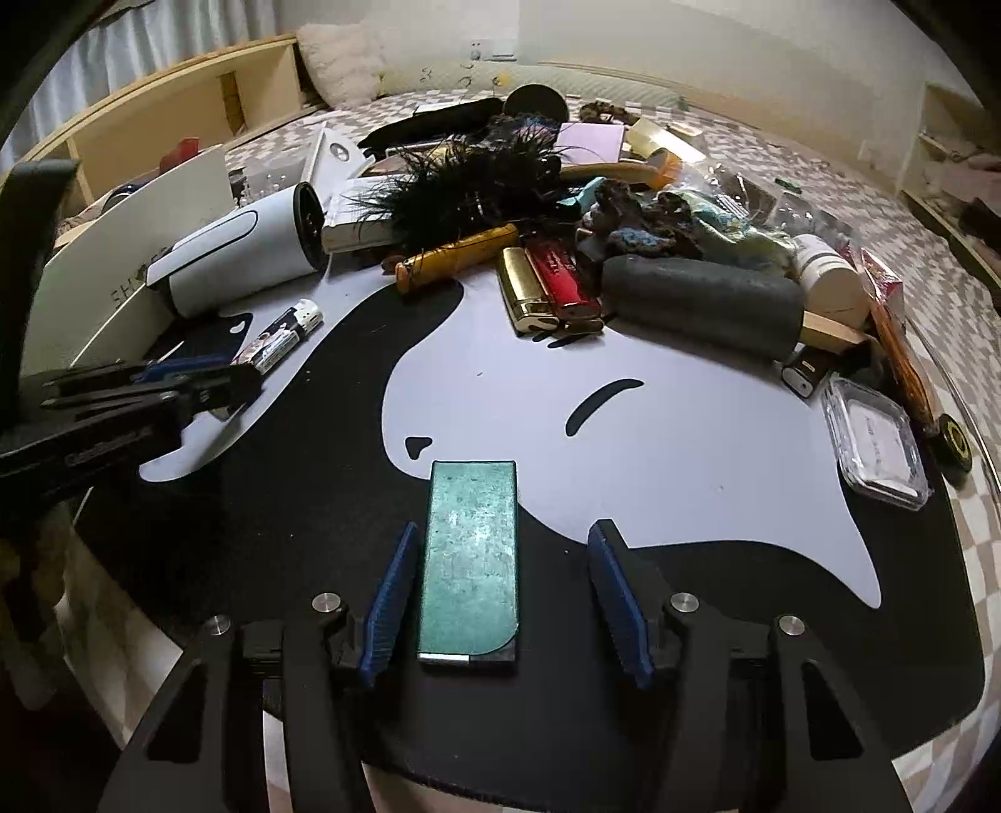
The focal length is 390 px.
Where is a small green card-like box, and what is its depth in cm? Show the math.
Location: (470, 548)
Endpoints: (424, 560), (517, 565)
Span in pixels = √((517 - 424)² + (565 - 560)²) = 93 px
Physical span ≈ 2.7 cm
Distance = focal length · physical span / span in pixels = 390 · 2.7 / 93 = 11.3 cm
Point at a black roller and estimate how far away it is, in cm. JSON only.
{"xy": [749, 311], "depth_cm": 15.3}
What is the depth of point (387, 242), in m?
0.223
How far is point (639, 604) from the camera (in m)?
0.073
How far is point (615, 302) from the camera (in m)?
0.174
